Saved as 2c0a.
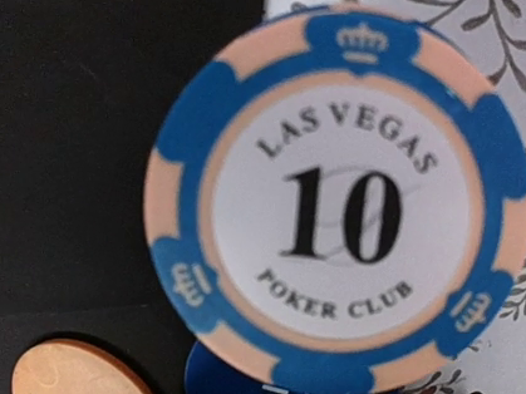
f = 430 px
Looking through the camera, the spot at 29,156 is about 0.09m away.
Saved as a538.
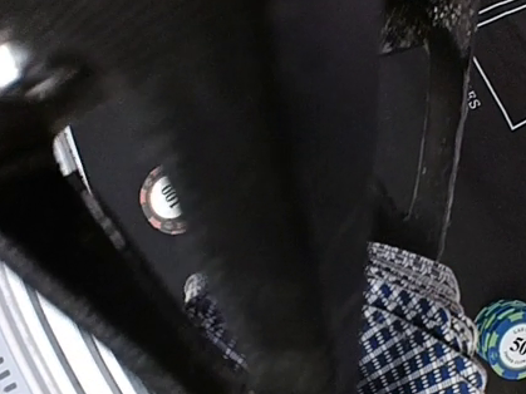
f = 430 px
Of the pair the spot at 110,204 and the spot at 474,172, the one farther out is the spot at 110,204.
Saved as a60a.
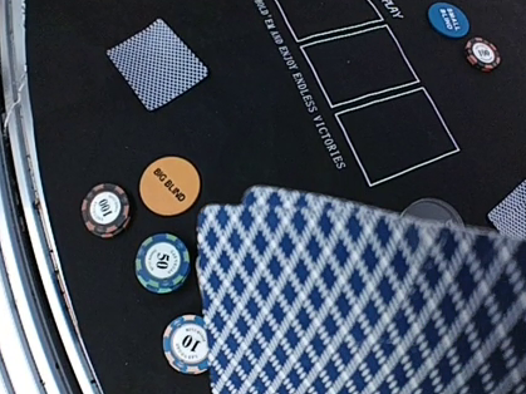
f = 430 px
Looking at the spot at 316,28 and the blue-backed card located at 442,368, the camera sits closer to the blue-backed card located at 442,368.
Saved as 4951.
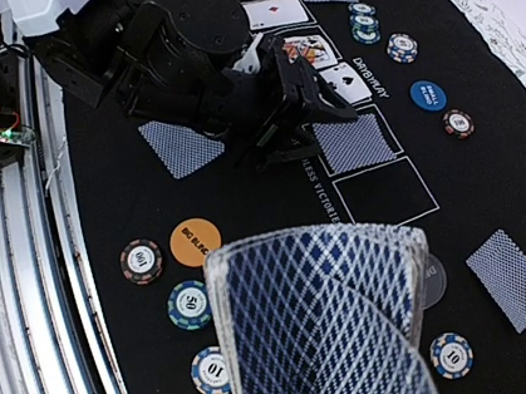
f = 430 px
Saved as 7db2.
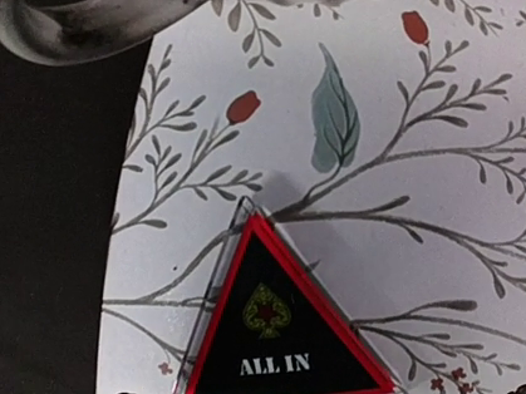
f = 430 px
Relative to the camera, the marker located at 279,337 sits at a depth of 0.11m.
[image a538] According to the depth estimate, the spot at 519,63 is 0.23m from the camera.
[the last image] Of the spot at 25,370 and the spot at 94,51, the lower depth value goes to the spot at 94,51.
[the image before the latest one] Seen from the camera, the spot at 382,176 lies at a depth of 0.44m.
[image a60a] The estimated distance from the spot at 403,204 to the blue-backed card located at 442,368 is 0.31m.
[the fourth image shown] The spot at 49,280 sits 0.38m from the camera.
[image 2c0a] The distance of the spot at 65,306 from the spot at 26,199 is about 0.03m.
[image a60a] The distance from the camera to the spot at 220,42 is 0.38m.
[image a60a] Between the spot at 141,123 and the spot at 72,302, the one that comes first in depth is the spot at 72,302.
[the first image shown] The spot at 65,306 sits 0.10m from the camera.
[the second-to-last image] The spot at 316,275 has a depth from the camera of 0.07m.
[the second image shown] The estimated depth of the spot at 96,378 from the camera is 0.26m.
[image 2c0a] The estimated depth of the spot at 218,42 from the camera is 0.08m.
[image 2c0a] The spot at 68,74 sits 0.09m from the camera.
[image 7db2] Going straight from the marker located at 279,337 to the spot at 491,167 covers 0.07m.
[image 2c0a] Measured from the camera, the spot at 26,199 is 0.09m away.
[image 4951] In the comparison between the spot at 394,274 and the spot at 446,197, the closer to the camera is the spot at 394,274.
